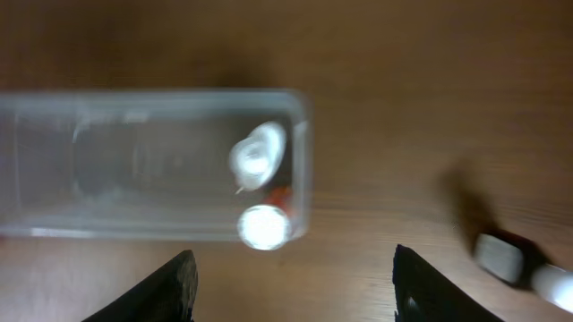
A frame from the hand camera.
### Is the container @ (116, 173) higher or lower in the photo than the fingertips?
higher

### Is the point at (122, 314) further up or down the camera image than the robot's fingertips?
down

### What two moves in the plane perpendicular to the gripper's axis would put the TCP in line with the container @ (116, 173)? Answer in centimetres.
left: 20.4, down: 8.8

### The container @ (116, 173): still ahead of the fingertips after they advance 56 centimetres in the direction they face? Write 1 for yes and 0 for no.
0

